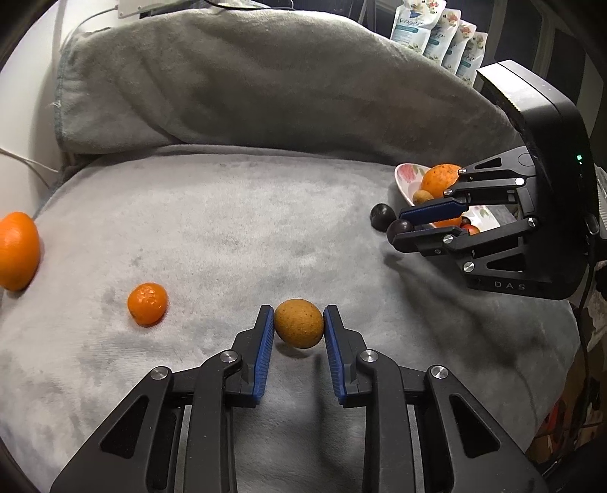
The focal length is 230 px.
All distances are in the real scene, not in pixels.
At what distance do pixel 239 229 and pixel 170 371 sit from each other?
13.3 centimetres

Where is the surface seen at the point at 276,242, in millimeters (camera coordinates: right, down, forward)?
(-18, -8, 183)

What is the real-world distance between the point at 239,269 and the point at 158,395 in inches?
4.38

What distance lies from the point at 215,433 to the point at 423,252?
159mm

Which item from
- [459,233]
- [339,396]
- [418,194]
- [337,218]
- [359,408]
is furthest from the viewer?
[418,194]

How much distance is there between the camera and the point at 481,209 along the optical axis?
0.856 ft

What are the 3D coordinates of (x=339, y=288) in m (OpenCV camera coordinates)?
(0.029, 0.026, 0.164)

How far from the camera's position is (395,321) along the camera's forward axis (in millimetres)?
151

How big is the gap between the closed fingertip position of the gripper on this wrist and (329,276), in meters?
0.048

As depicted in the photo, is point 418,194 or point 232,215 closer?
point 232,215

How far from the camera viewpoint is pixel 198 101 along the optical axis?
0.213m

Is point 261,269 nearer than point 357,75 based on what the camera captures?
Yes

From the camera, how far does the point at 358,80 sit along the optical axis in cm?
22.0

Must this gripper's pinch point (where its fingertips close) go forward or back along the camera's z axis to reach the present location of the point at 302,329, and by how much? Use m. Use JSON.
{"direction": "back", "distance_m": 0.022}

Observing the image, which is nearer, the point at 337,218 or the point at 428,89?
the point at 337,218

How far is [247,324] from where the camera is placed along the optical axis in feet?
0.442

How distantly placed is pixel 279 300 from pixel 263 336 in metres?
0.057

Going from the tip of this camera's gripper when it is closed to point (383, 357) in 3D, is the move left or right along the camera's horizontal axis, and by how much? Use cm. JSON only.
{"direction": "right", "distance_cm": 3.2}

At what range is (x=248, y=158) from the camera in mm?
261

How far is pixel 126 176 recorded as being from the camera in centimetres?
20.4

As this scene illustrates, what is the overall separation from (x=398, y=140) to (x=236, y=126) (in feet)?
0.773

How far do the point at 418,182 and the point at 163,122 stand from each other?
1.118 ft

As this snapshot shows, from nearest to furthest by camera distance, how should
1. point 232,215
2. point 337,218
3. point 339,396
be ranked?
1. point 339,396
2. point 232,215
3. point 337,218

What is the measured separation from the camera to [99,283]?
123mm

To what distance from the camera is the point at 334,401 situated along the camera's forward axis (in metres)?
0.109

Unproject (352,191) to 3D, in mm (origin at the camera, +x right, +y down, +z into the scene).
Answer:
(59, -68, 250)

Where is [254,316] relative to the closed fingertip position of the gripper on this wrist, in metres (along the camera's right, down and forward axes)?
(-0.027, 0.005, 0.009)
